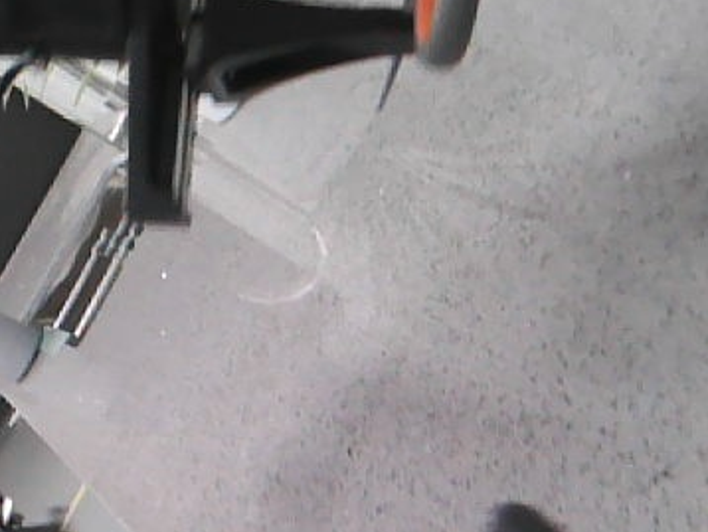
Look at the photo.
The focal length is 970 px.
Need to know if the surface at (273, 390) is further from the camera than the surface at (177, 157). Return a boolean.
Answer:
True
How far into the scene is the surface at (570, 165), counting from the camera (cm)?
Answer:
Around 47.9 cm.
Depth estimate for the surface at (475, 68), please. (in cm)
Answer:
Around 63.9 cm.
Next, the distance between the surface at (109, 258) and the surface at (273, 390). (in cm)
Answer:
Around 69.1 cm.
what is distance of the surface at (337, 157) to the camera
(in cm)
Answer:
Around 77.2 cm.
Q: distance between the surface at (570, 165) and the surface at (475, 171) (cm)?
Answer:
Around 8.9 cm.
The surface at (109, 258) — depth (cm)?
Answer:
Around 126.0 cm.
